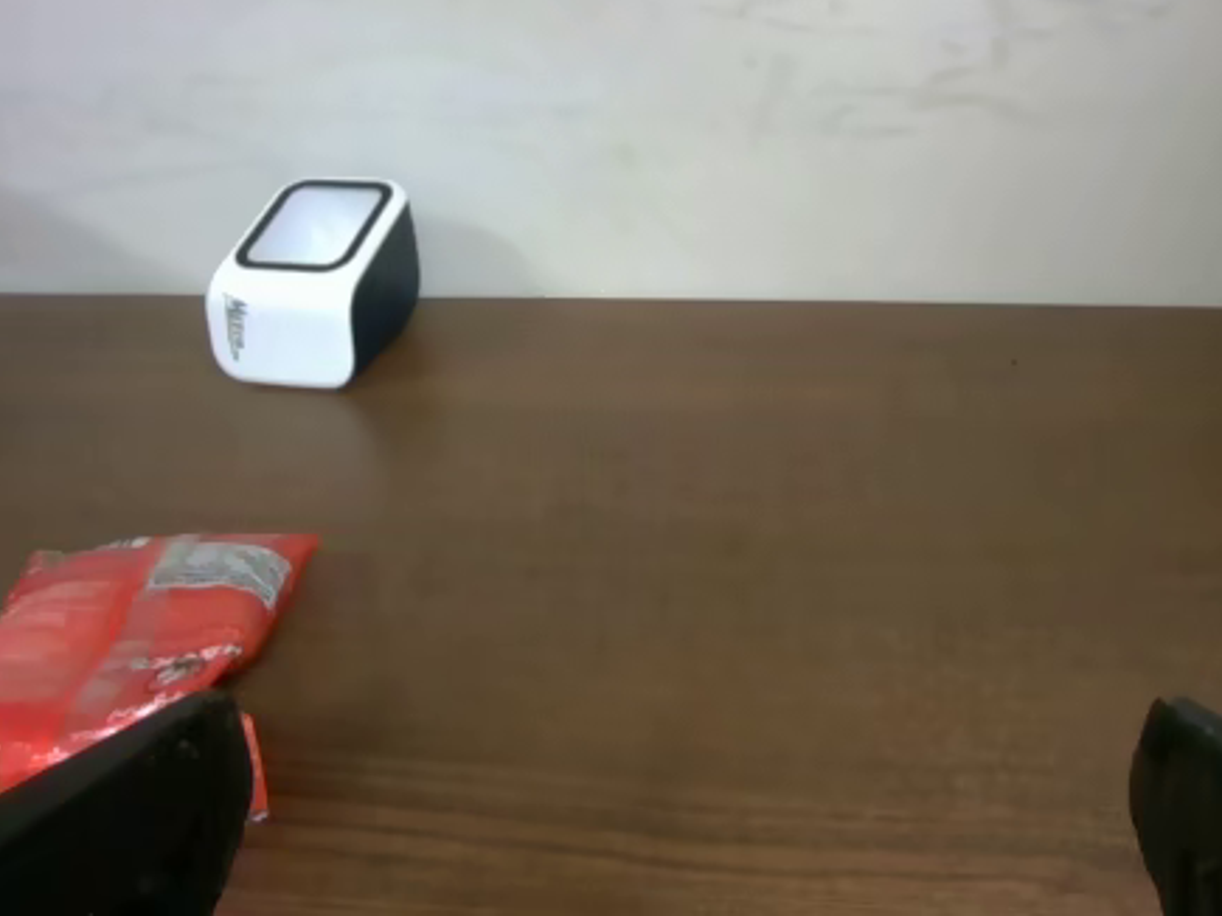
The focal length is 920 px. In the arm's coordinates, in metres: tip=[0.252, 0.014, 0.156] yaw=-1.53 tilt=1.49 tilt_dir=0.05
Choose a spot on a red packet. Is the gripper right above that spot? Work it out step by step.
Red packet: pixel (136, 619)
Spot straight below the gripper: below the picture
Gap right in the picture ≈ -0.185 m
Gap up in the picture ≈ 0.159 m
Picture right, in the arm's axes = (cos(yaw), sin(yaw)) = (cos(-1.53), sin(-1.53)) = (0.041, -0.999)
Picture up, in the arm's axes = (-sin(yaw), cos(yaw)) = (0.999, 0.041)
Move = gap right × picture right + gap up × picture up = -0.185 × (0.041, -0.999) + 0.159 × (0.999, 0.041) = (0.151, 0.191) m
Target = tip + move = (0.252, 0.014) + (0.151, 0.191) = (0.403, 0.205) m
Distance to move = √(0.151² + 0.191²) = 0.243 m
Lined up (within 0.02 m)? 0.243 ≥ 0.02, so no
